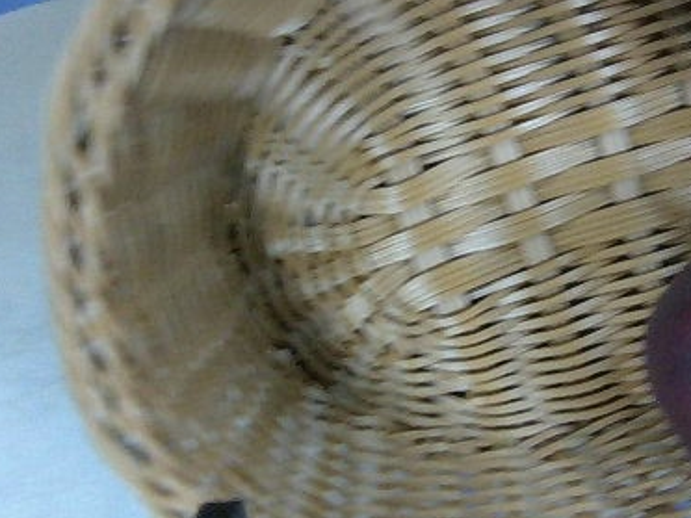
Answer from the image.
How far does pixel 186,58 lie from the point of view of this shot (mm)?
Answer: 223 millimetres.
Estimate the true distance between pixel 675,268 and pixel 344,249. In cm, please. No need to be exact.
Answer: 10 centimetres.
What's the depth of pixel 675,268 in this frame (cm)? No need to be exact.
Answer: 27 centimetres.
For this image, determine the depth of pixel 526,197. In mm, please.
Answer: 264 millimetres.
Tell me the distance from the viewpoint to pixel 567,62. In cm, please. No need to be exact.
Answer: 26 centimetres.
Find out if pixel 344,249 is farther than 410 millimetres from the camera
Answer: No.
